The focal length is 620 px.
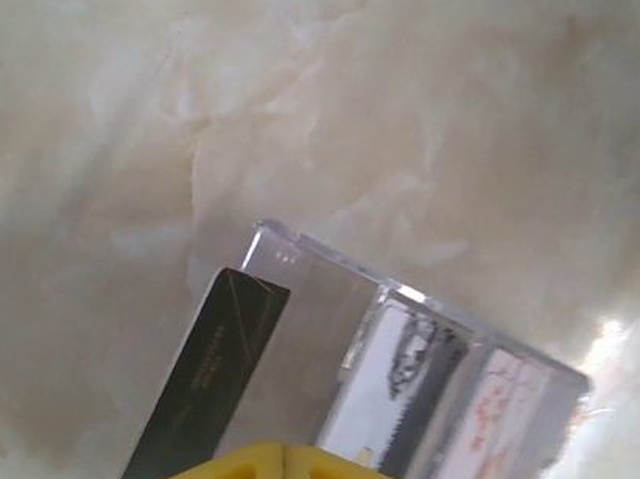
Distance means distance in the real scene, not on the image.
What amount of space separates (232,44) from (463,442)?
137mm

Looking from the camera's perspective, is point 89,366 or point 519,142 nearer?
point 89,366

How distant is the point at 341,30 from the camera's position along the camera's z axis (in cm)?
20.0

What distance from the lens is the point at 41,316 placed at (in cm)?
18.6

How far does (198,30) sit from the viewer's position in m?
0.19

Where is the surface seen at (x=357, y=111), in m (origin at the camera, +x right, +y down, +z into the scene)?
(0.012, -0.042, 0.201)

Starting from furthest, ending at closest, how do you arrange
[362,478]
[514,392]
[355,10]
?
1. [355,10]
2. [514,392]
3. [362,478]

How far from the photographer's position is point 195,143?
19.3 cm

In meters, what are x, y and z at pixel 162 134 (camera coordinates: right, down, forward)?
(-0.050, -0.033, 0.192)

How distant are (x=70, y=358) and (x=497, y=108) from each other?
161 millimetres

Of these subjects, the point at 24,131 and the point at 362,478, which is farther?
the point at 24,131

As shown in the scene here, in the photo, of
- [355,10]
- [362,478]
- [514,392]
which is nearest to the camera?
[362,478]

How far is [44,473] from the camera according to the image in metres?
0.19

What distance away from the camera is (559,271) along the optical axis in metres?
0.21

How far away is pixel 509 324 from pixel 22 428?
0.531ft

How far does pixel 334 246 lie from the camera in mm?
200

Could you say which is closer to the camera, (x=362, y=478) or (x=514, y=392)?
(x=362, y=478)

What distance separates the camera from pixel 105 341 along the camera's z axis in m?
0.19

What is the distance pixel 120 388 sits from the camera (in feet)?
0.62

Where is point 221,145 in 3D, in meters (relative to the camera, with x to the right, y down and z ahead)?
(-0.031, -0.030, 0.194)

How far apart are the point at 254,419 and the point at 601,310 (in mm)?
124

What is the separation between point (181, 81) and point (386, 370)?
0.11 meters

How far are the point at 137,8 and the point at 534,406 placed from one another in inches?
7.04
